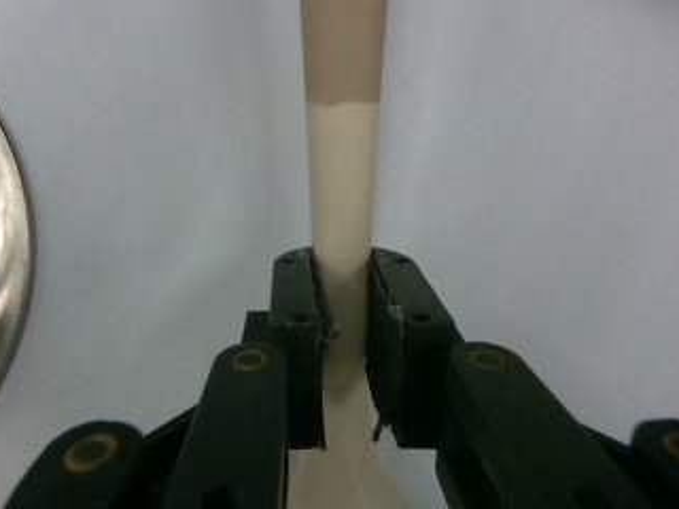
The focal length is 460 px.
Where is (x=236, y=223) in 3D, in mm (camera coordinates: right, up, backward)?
(-29, 9, -126)

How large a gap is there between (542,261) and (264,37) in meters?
0.11

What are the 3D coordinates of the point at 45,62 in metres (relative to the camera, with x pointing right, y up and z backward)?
(-0.084, 0.055, -0.124)

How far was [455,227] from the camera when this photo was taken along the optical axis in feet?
0.45

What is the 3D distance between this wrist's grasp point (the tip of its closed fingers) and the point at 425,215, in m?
0.04

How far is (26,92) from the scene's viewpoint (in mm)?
122

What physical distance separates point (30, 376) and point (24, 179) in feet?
0.18

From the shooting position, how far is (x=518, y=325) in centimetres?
14.0

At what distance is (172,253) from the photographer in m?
0.12

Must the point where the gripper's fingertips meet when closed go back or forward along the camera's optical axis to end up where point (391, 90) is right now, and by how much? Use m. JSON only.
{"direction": "forward", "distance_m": 0.023}

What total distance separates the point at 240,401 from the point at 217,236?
0.07 meters

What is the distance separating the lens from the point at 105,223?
12.2 cm

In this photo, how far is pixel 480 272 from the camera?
13.9 cm

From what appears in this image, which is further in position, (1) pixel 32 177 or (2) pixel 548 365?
(2) pixel 548 365

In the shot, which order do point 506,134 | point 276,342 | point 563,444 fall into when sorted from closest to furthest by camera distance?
point 563,444 < point 276,342 < point 506,134

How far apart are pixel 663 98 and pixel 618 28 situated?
2.5cm

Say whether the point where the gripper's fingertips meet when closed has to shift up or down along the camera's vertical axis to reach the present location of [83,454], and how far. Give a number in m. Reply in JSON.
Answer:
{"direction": "down", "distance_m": 0.017}

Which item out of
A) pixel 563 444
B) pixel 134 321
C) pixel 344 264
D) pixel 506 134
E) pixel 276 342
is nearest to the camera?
pixel 563 444

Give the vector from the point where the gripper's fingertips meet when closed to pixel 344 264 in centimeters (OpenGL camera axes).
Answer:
(0.0, 0.6, 1.7)

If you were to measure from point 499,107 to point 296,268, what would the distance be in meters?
0.09

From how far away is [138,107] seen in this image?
0.13 m

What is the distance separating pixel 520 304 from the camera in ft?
0.46

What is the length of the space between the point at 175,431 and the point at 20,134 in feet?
0.34

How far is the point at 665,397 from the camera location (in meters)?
0.15

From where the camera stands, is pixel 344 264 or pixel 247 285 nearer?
pixel 344 264

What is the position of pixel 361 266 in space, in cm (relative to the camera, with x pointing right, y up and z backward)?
(0.5, -0.2, -9.9)
